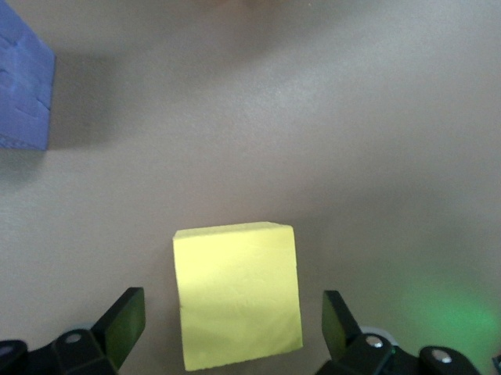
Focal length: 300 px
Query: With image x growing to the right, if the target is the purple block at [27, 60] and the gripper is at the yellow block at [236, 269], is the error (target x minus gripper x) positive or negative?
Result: Negative
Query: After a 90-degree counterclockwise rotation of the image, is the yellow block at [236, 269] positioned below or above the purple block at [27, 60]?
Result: Above
